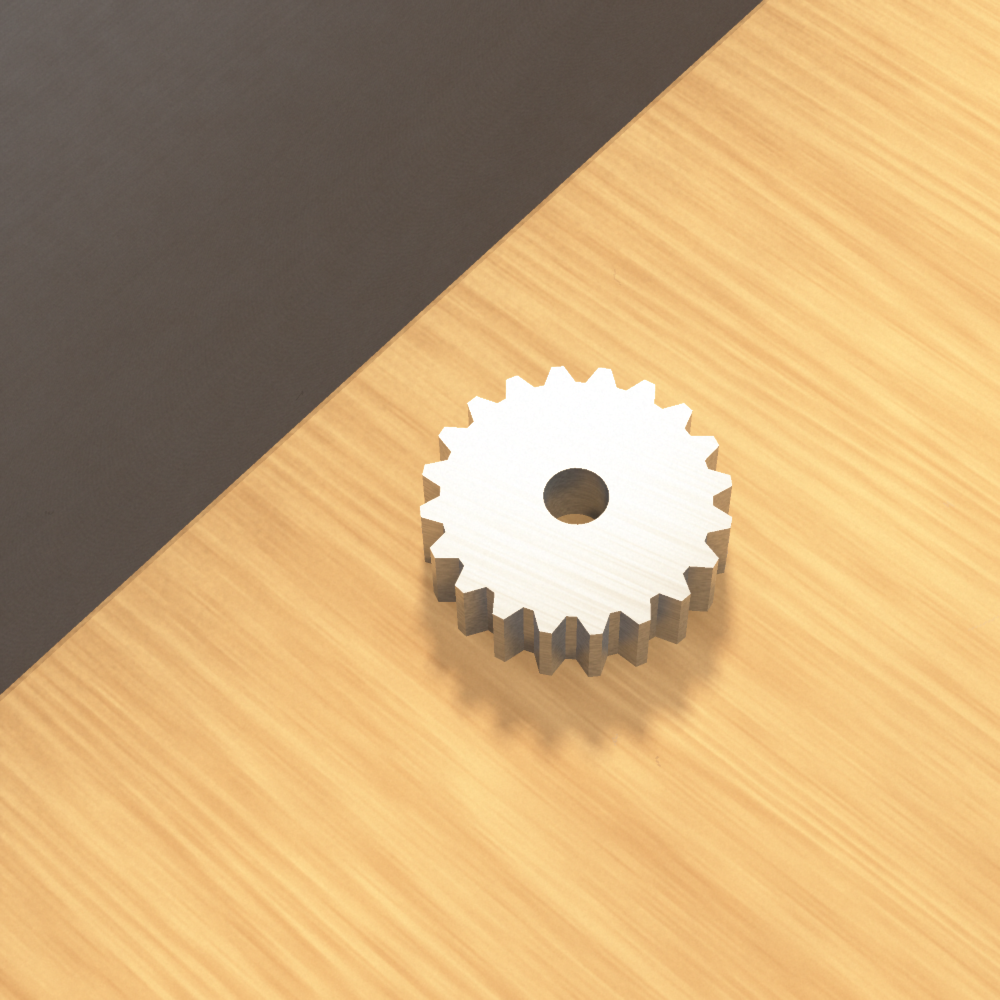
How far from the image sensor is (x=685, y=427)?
41.3 cm

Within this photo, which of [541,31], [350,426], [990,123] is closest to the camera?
[350,426]

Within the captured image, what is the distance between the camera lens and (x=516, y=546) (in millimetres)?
400

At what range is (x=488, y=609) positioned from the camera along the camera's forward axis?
40.3 cm

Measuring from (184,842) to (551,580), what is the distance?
7.6 cm

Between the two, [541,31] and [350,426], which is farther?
[541,31]

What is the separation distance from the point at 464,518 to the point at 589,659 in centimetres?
3.3

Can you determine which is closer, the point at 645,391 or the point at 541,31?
the point at 645,391

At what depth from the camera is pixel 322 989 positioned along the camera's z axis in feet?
1.235

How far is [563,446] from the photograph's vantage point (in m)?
0.410

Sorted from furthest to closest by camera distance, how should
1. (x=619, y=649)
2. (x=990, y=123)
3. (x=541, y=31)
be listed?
1. (x=541, y=31)
2. (x=990, y=123)
3. (x=619, y=649)

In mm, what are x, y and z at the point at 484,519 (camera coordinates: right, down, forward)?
(-3, 3, 403)

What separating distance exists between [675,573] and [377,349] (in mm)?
420

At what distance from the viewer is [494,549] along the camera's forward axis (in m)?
0.400

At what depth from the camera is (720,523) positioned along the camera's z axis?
402 millimetres

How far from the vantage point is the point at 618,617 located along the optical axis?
39.5 centimetres

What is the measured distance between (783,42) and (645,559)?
13.7 centimetres

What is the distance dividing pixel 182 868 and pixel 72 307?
287mm

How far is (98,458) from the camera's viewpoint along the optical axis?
701mm

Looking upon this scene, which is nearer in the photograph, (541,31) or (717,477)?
(717,477)

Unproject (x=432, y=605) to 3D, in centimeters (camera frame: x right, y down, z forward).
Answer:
(-1.2, 1.9, 41.2)

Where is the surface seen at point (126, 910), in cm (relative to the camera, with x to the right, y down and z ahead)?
(-6.2, 6.8, 38.4)

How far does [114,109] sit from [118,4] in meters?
0.033
